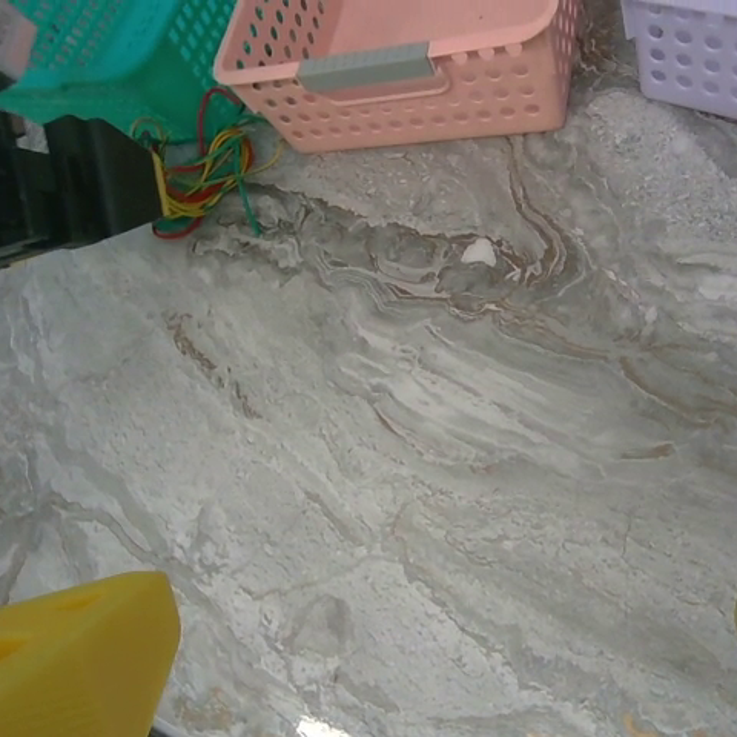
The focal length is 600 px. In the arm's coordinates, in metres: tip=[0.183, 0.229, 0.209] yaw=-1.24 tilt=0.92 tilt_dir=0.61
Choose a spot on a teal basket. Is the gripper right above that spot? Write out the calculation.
Teal basket: pixel (118, 62)
Going straight down, the gripper lands at: (609, 621)
Offset right in the image ≈ -0.248 m
Offset up in the image ≈ 0.325 m
Image right, in the arm's axes = (cos(yaw), sin(yaw)) = (cos(-1.24), sin(-1.24)) = (0.325, -0.946)
Image up, in the arm's axes = (-sin(yaw), cos(yaw)) = (0.946, 0.325)
Move = offset right × image right + offset up × image up = -0.248 × (0.325, -0.946) + 0.325 × (0.946, 0.325) = (0.227, 0.340) m
New position = tip + move = (0.183, 0.229) + (0.227, 0.340) = (0.410, 0.569) m
Length of the move = √(0.227² + 0.340²) = 0.409 m
Lined up (within 0.02 m)? 0.409 ≥ 0.02, so no
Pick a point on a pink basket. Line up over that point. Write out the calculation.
Pink basket: pixel (344, 72)
Going straight down, the gripper lands at: (609, 621)
Offset right in the image ≈ -0.097 m
Offset up in the image ≈ 0.275 m
Image right, in the arm's axes = (cos(yaw), sin(yaw)) = (cos(-1.24), sin(-1.24)) = (0.325, -0.946)
Image up, in the arm's axes = (-sin(yaw), cos(yaw)) = (0.946, 0.325)
Move = offset right × image right + offset up × image up = -0.097 × (0.325, -0.946) + 0.275 × (0.946, 0.325) = (0.229, 0.181) m
New position = tip + move = (0.183, 0.229) + (0.229, 0.181) = (0.412, 0.410) m
Length of the move = √(0.229² + 0.181²) = 0.292 m
Lined up before the move (within 0.02 m)? 0.292 ≥ 0.02, so no
